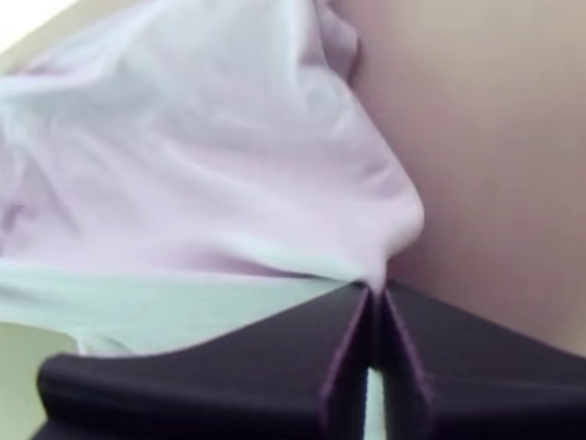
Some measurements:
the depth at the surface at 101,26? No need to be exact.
17 in
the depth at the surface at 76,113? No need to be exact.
16 in
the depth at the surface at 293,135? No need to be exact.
11 in
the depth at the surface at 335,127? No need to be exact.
11 in
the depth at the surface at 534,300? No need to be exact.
9 in
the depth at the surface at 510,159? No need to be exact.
9 in
